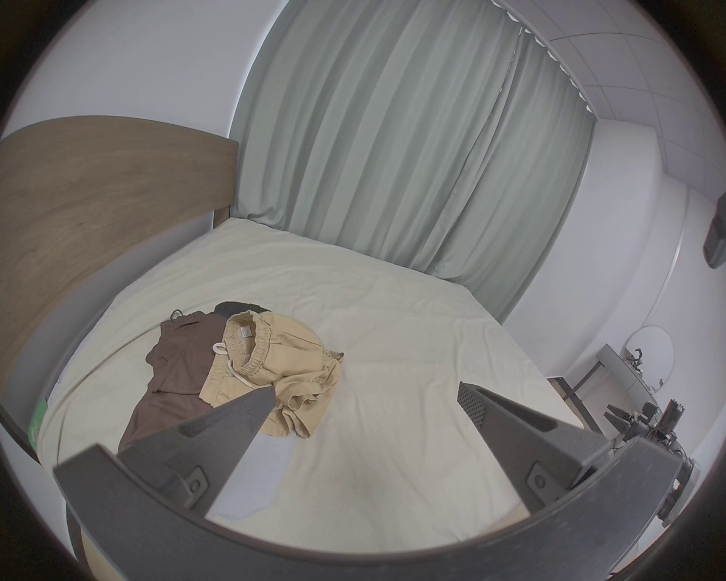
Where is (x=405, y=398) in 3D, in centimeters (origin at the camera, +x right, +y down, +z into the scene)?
(11.5, 29.1, 48.4)

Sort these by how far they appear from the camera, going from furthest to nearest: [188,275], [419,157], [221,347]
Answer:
1. [419,157]
2. [188,275]
3. [221,347]

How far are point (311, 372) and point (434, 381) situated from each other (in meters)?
0.40

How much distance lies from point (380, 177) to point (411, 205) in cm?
29.8

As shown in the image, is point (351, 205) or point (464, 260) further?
point (464, 260)

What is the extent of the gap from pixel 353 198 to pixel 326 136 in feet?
1.40

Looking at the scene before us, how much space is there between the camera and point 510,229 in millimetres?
1414

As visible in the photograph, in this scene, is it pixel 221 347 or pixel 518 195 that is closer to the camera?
pixel 221 347

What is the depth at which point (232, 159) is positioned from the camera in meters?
0.86

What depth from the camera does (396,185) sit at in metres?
1.20

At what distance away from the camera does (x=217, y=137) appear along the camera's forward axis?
652 millimetres

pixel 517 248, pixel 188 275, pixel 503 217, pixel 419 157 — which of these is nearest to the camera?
pixel 188 275

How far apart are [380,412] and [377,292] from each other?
596 millimetres

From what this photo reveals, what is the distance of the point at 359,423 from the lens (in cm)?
38.8

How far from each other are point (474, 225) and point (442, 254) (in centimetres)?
34.7

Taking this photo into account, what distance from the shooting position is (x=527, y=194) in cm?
124.6

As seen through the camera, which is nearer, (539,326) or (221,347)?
(221,347)

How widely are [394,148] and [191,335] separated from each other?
1.33 metres

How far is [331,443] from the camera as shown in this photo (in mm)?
329

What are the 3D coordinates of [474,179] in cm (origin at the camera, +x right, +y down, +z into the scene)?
(78.5, -78.3, 115.4)

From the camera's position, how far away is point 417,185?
1203 mm

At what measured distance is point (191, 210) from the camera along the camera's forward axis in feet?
2.19

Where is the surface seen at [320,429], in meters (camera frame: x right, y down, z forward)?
(-0.089, 0.285, 0.347)
